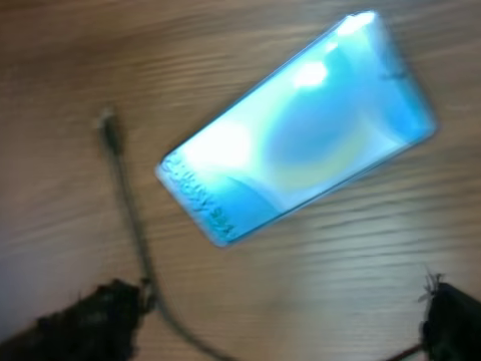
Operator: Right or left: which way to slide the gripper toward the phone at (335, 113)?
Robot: Looks like right.
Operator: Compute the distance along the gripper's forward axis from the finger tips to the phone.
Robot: Something like 10.6cm.
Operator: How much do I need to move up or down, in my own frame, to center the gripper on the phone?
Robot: You need 2.9cm up.
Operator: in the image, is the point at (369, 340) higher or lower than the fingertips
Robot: In the image, the point at (369, 340) appears lower than the fingertips.
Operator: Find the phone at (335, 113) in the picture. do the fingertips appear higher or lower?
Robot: The fingertips are lower in the picture.
